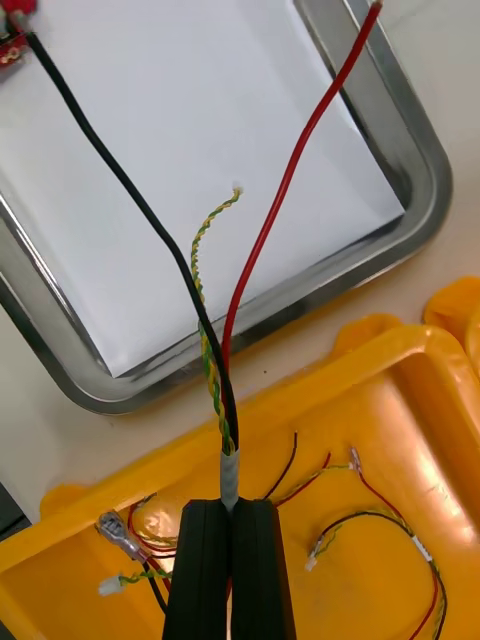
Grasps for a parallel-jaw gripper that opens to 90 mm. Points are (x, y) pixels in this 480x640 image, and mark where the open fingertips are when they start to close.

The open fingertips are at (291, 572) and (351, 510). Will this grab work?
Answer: Yes

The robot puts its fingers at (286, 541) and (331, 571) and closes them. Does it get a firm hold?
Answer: Yes

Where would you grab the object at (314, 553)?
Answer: [[281, 561], [357, 532]]

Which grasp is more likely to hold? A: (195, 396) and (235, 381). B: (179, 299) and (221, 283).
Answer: B

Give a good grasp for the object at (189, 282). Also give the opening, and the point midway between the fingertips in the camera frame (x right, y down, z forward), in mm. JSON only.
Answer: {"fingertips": [[178, 300], [221, 281]], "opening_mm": 24, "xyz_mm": [-16, -14, 197]}

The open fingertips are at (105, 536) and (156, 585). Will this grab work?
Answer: Yes

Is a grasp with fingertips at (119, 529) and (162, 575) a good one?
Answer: Yes

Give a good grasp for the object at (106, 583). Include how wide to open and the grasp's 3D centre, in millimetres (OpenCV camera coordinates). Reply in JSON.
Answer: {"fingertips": [[116, 549], [143, 577]], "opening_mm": 30, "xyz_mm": [-75, 181, 290]}

